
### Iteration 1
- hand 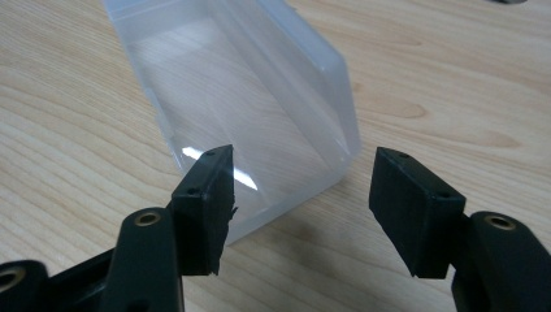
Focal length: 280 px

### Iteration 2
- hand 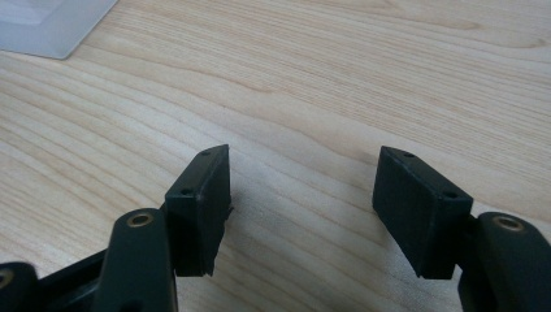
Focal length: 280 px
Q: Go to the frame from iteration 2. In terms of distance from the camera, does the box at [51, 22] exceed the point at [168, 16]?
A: No.
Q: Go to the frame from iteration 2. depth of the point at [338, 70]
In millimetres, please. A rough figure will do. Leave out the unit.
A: 143
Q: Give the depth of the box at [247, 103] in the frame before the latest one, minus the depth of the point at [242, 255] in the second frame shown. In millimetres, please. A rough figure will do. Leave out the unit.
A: 75
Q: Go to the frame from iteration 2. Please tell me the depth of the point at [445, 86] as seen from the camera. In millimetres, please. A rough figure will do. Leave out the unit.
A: 138
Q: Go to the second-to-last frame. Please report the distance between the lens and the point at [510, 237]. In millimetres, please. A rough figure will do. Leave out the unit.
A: 58
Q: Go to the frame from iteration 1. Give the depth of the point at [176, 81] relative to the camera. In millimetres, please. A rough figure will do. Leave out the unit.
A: 185
